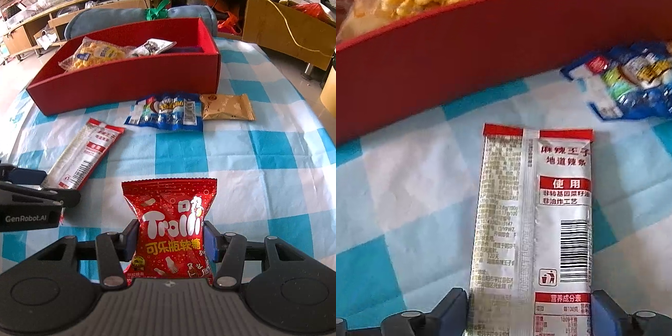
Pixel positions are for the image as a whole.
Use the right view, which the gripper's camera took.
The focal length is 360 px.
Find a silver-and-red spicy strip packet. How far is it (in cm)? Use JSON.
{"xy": [532, 247], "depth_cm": 16.2}
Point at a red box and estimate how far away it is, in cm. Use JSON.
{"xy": [455, 50], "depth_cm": 18.4}
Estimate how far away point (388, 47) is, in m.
0.161
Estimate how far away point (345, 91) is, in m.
0.172
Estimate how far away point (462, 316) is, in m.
0.140
